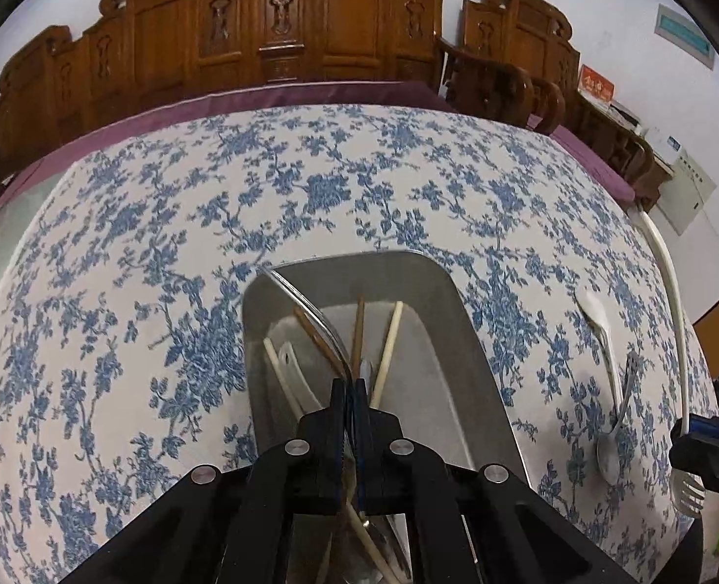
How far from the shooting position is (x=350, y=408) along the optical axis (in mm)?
108

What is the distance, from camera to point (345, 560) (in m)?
0.120

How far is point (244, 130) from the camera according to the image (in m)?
0.382

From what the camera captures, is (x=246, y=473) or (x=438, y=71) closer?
(x=246, y=473)

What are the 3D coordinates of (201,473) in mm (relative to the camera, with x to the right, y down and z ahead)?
(-42, 48, 61)

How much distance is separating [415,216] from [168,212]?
259mm

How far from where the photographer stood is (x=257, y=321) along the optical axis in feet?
0.583

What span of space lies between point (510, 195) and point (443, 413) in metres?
0.303

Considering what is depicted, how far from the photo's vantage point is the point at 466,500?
6.3cm

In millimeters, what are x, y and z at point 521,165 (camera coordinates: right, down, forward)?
(267, -211, 416)

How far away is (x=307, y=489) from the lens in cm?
6.4

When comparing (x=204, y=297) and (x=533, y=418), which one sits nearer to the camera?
(x=533, y=418)

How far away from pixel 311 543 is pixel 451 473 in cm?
11.7

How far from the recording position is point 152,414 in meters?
0.155

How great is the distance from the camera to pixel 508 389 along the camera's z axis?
0.641 feet

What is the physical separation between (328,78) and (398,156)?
826 mm

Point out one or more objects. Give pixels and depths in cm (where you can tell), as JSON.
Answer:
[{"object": "metal fork", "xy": [304, 303]}, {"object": "metal tray", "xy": [452, 333], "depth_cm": 18.1}]

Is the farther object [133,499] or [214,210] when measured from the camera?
[214,210]
